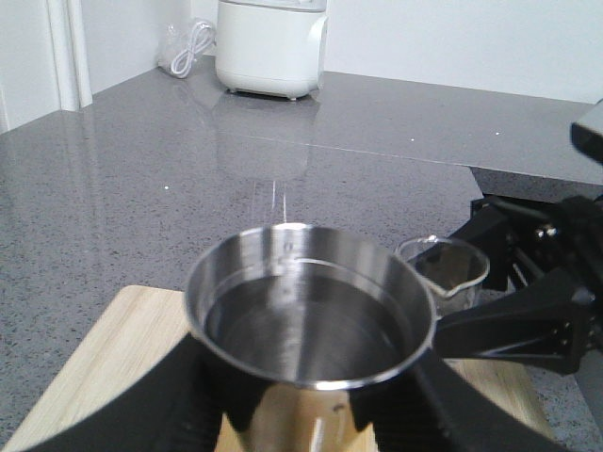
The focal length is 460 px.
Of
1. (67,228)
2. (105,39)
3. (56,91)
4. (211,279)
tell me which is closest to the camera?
(211,279)

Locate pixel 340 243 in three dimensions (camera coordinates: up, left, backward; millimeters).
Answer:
(-8, -9, -108)

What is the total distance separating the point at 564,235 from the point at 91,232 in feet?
1.23

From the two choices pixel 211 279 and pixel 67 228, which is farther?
pixel 67 228

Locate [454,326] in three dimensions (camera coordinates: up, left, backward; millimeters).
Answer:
(-60, -77, -236)

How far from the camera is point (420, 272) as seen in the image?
276mm

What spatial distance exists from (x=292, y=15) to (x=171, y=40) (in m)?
0.32

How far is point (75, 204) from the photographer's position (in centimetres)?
46.5

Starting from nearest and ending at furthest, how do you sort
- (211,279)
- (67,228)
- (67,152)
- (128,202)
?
(211,279)
(67,228)
(128,202)
(67,152)

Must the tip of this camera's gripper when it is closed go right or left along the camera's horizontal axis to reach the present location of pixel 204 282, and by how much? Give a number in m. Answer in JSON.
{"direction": "left", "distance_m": 0.019}

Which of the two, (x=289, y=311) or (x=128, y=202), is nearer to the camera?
(x=289, y=311)

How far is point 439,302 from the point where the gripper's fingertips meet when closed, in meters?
0.14

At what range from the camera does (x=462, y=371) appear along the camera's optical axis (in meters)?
0.29

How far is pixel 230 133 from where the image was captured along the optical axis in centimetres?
70.7

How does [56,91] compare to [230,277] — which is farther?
[56,91]

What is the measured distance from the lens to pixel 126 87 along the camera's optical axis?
86.7 cm

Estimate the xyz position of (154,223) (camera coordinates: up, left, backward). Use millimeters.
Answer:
(-16, 142, -448)

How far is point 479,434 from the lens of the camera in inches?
2.58

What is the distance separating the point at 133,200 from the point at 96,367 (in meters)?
0.25

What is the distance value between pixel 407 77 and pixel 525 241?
3.271ft

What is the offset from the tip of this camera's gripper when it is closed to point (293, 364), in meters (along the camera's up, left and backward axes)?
(-0.005, 0.002, 0.004)

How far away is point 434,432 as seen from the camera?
0.07 m

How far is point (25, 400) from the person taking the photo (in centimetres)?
26.1

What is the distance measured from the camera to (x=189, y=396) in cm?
7.4

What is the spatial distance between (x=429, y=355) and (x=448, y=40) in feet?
3.95

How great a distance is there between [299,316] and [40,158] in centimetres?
54.3

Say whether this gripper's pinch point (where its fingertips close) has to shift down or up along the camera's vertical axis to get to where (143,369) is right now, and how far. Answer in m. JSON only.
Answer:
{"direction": "down", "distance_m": 0.060}
